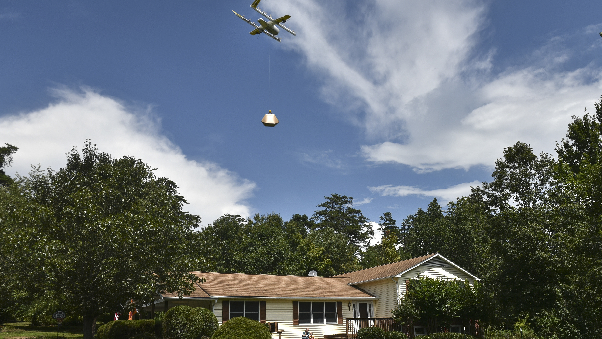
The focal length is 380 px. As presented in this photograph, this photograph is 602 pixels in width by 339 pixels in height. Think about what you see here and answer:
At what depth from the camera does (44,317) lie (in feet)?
91.6

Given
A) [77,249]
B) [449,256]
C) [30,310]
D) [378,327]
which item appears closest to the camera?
[77,249]

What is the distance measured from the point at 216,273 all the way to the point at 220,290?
4198 mm

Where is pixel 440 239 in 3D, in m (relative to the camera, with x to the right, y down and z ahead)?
(14.56, 7.29, 40.03)

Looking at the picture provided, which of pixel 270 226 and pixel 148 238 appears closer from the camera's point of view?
pixel 148 238

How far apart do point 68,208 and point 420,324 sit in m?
19.4

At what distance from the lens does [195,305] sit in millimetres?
20953

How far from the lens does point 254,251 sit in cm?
4078

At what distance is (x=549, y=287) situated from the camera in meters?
18.5

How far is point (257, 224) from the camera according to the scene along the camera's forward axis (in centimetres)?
5356

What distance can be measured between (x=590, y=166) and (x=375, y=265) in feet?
109

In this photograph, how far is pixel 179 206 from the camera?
119 ft

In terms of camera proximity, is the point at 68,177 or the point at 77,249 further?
the point at 68,177

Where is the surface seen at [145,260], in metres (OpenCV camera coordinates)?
(-6.98, 4.10, 17.19)

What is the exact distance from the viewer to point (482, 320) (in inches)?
870

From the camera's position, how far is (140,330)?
20.6m

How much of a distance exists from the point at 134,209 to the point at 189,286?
198 inches

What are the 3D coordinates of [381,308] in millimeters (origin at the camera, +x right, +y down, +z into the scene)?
(5143, 8849, 24375)

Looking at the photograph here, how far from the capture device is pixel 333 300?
23453 millimetres

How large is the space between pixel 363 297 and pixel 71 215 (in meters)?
17.1

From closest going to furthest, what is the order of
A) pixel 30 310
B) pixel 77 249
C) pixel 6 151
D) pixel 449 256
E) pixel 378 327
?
pixel 77 249, pixel 378 327, pixel 30 310, pixel 449 256, pixel 6 151

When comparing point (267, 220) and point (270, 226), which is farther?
point (267, 220)

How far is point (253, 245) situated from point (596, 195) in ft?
102
